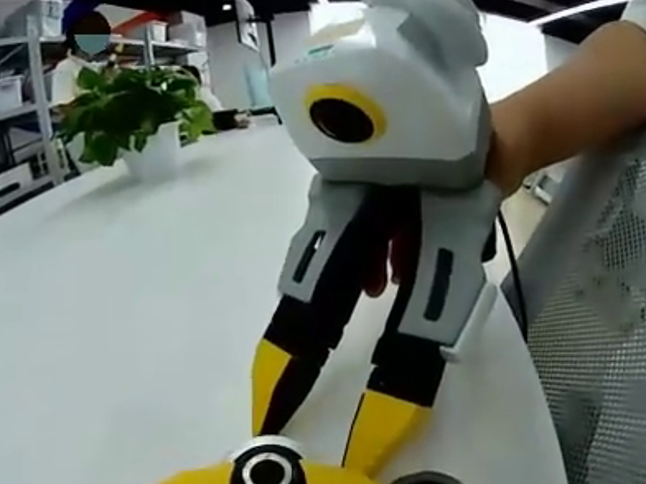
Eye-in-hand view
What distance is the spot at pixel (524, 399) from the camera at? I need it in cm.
~15.9 centimetres

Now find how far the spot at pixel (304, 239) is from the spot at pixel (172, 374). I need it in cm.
~11.3 centimetres

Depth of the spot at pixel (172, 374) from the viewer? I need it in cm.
~18.1 centimetres

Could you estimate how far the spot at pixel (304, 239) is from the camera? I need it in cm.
~16.8 centimetres

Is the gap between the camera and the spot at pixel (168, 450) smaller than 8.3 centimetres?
No

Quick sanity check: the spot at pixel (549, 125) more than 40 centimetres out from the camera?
No

